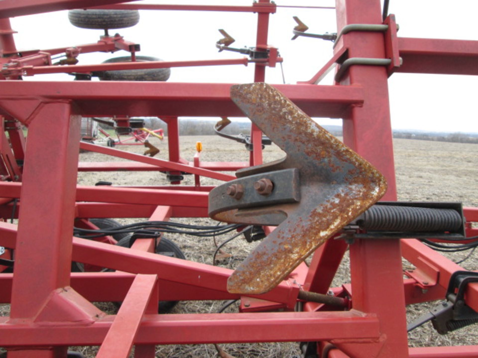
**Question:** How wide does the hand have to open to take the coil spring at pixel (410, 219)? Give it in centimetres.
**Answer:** 5.2 centimeters.

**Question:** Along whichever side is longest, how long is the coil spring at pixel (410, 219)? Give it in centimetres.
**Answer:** 22.0 centimeters.

